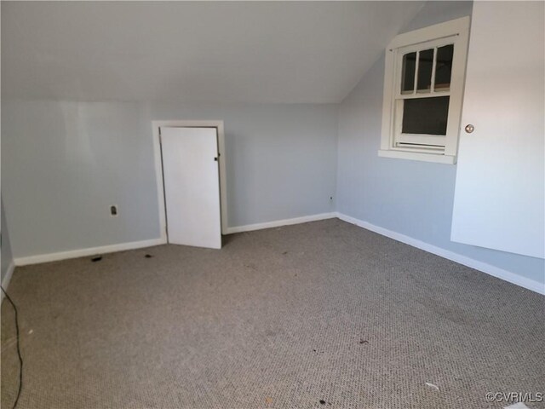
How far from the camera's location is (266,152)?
13.1 ft

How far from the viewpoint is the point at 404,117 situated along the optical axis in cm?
362

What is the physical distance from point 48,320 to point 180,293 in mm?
816

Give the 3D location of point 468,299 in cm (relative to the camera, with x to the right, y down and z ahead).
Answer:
(133, 64, 257)

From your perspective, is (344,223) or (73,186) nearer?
(73,186)

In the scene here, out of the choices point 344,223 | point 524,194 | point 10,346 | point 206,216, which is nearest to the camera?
point 10,346

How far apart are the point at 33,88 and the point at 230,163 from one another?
175 centimetres

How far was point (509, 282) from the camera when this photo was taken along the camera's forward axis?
2797 mm

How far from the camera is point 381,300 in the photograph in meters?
2.58

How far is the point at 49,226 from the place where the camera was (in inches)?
129

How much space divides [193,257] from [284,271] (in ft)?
2.81

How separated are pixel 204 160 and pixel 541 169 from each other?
253cm

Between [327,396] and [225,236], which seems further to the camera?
[225,236]

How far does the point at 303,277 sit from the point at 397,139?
1691 millimetres

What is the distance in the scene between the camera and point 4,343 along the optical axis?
2.13 metres

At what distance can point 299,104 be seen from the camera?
4.05 m

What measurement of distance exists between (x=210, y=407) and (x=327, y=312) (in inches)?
39.7

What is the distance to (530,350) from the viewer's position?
6.63 feet

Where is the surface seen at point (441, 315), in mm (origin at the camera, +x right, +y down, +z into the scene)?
(1057, 695, 2379)

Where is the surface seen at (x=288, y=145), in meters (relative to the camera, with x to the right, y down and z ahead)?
(0.17, -0.64, 4.09)

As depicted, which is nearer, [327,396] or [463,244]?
[327,396]

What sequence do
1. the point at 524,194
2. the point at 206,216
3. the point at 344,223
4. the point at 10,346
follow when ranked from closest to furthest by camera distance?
1. the point at 10,346
2. the point at 524,194
3. the point at 206,216
4. the point at 344,223

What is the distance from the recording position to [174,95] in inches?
134
